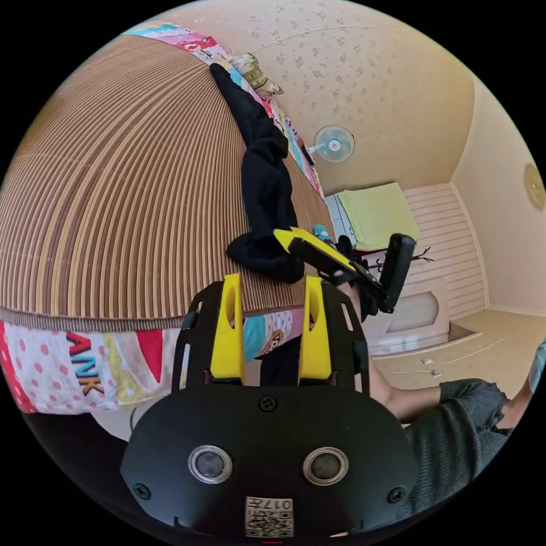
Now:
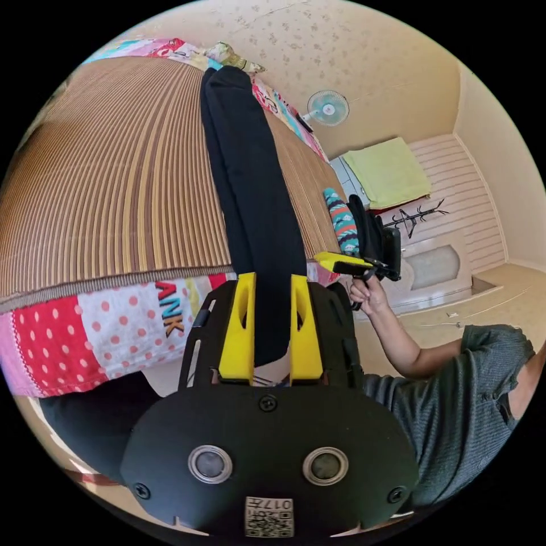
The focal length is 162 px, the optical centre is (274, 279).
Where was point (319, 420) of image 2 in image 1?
on the gripper
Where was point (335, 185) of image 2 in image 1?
[326, 221]
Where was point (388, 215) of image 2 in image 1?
[373, 258]
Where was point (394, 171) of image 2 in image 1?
[385, 215]
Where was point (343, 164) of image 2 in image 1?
[337, 202]
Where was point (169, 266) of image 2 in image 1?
[83, 312]
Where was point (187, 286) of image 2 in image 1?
[106, 344]
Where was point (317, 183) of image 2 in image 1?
[309, 218]
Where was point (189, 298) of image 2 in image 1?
[108, 359]
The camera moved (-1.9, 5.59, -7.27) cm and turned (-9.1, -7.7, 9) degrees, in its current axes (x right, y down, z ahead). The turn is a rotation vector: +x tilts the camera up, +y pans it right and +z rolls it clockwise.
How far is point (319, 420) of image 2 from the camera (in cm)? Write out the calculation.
In image 1: it moves with the camera, so can't triangulate
Depth ≈ 4.1 cm
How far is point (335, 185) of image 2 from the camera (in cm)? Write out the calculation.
In image 1: (326, 221)
Lens distortion: too large to triangulate
Depth ≈ 103.7 cm
